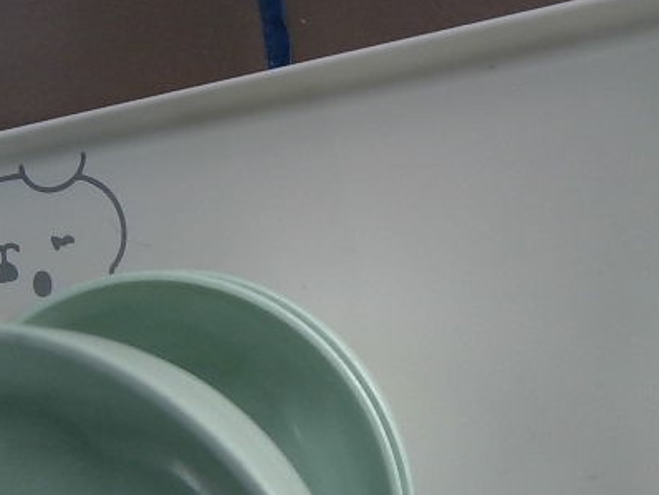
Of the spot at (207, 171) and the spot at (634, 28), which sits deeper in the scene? The spot at (207, 171) is further.
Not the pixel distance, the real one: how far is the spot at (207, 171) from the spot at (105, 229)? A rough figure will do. It's about 48mm.
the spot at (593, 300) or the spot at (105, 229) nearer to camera The spot at (593, 300), it seems.
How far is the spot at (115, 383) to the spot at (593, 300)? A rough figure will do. About 148mm.
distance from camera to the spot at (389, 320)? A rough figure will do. Looks like 261mm.
